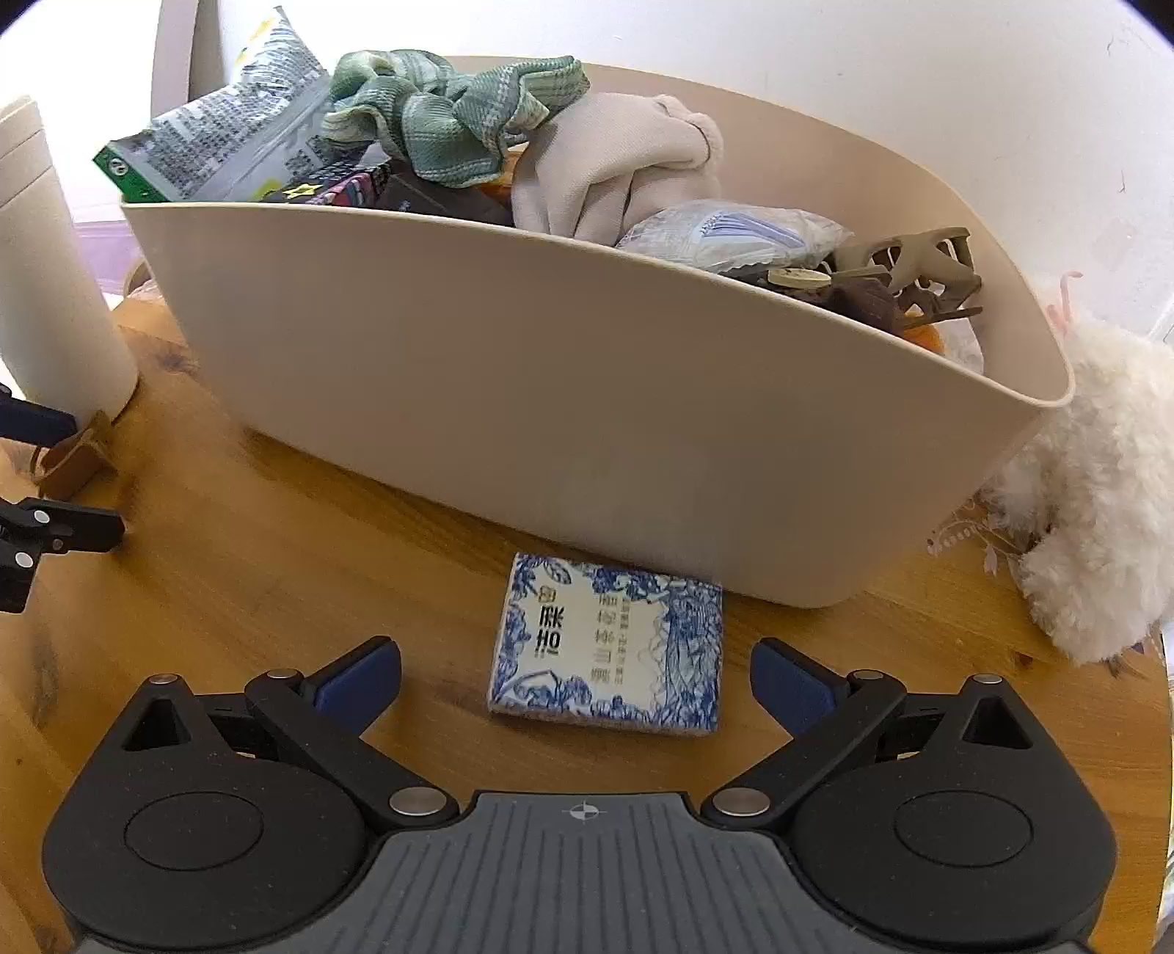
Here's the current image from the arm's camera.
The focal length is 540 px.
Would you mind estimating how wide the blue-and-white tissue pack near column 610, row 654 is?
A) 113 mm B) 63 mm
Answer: B) 63 mm
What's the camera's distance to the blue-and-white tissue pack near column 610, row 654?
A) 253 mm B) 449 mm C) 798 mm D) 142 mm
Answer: D) 142 mm
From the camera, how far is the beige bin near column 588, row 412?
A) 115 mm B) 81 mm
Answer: A) 115 mm
